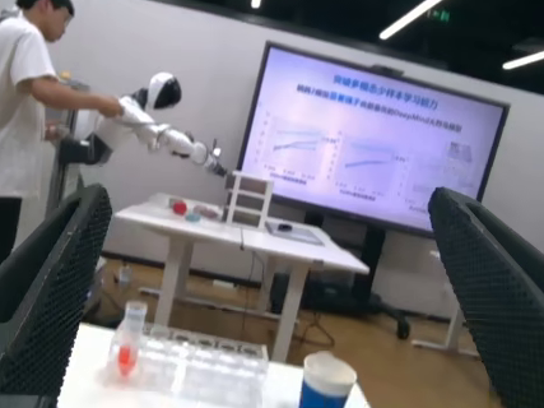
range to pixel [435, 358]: 3.0 m
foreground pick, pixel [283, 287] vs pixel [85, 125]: pixel [85, 125]
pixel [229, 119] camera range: 3.5 m
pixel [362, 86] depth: 3.2 m
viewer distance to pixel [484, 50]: 6.0 m
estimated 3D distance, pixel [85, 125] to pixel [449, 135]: 2.6 m
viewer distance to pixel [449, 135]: 3.3 m
